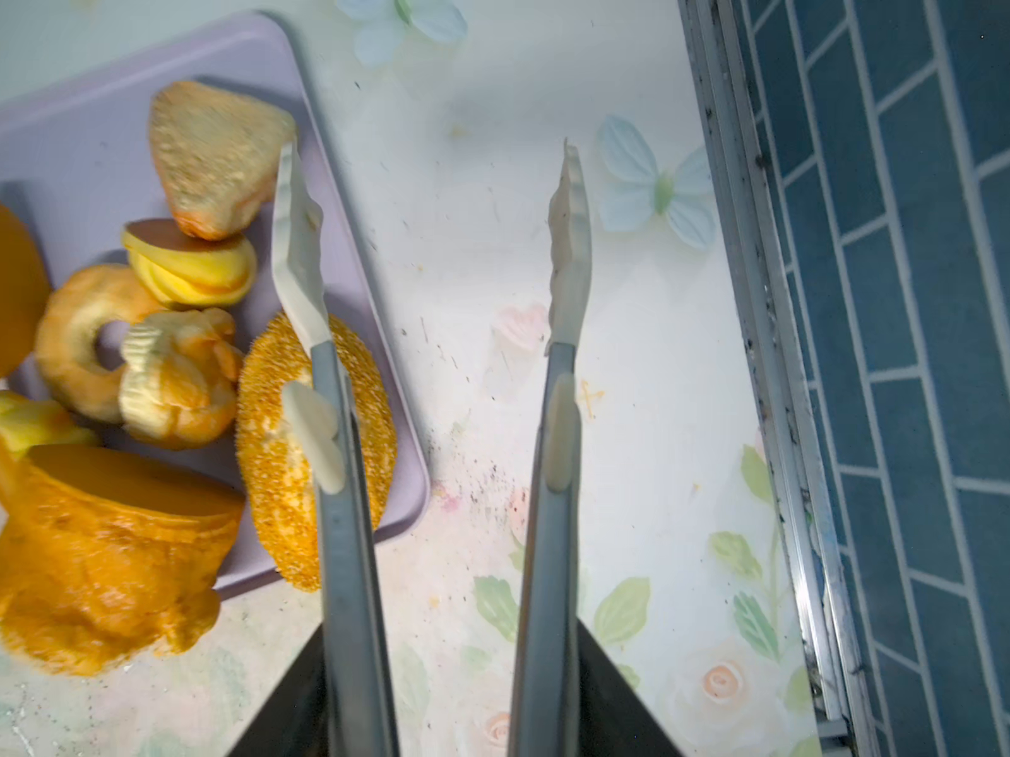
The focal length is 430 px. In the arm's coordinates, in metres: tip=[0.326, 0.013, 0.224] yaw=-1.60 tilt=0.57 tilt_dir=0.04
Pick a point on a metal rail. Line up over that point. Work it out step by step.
Metal rail: pixel (759, 328)
Spot straight below the gripper: (452, 503)
Offset right in the image ≈ 0.228 m
Offset up in the image ≈ 0.119 m
Image right, in the arm's axes = (cos(yaw), sin(yaw)) = (cos(-1.60), sin(-1.60)) = (-0.029, -1.000)
Image up, in the arm's axes = (-sin(yaw), cos(yaw)) = (1.000, -0.029)
Move = offset right * image right + offset up * image up = 0.228 * (-0.029, -1.000) + 0.119 * (1.000, -0.029) = (0.112, -0.231) m
Target = tip + move = (0.326, 0.013) + (0.112, -0.231) = (0.438, -0.218) m
Distance to move = sqrt(0.112^2 + (-0.231)^2) = 0.257 m
Lined up already (within 0.02 m)? 0.257 >= 0.02, so no
